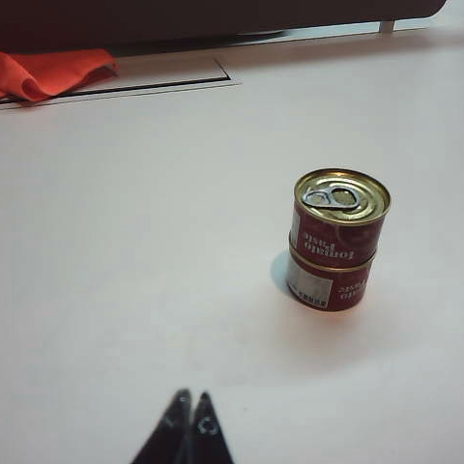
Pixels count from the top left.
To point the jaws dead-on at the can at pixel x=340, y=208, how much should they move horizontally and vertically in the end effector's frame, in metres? right 0.07 metres, down 0.03 metres
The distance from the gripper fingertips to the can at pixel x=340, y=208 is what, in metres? ~0.17 metres
